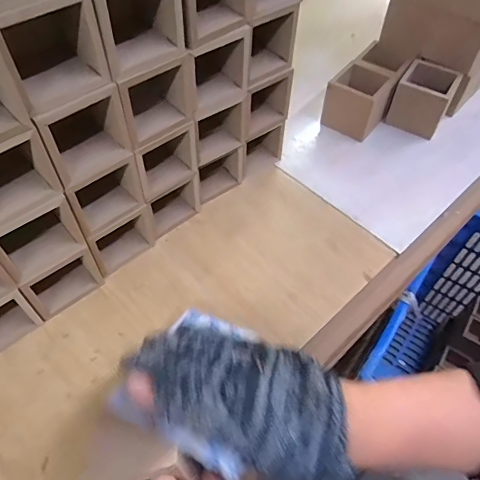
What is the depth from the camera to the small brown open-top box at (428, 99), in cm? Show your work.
Opposite edges: (437, 64), (409, 132)
Actual size across the view ~ 9.3 cm
Apparent size = sqrt((437 - 409)**2 + (132 - 64)**2) = 74 px
Focal length ~ 420 px
Depth = focal length * actual size / apparent size = 420 * 9.3 / 74 = 52.8 cm
